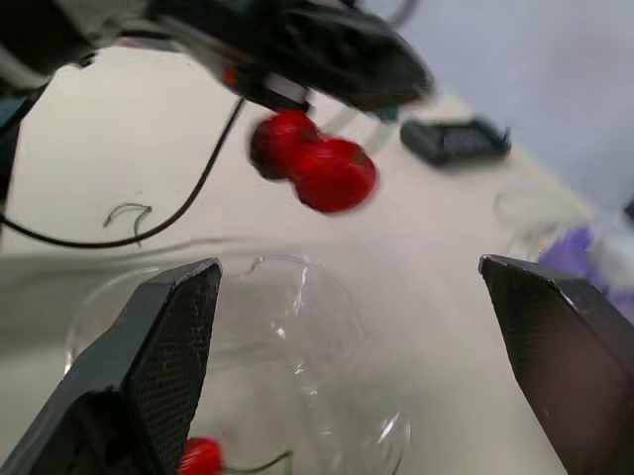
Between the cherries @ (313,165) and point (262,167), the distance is 3.1 centimeters.
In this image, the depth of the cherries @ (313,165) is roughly 12.6 centimeters.
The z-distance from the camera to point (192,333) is 8.0 centimeters.
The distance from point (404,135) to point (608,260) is 31.6 centimeters.
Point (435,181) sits 53.8 centimeters from the camera.
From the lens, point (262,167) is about 15.0 centimeters away.
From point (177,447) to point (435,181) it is 51.8 centimeters.
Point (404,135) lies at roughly 58.5 centimeters from the camera.
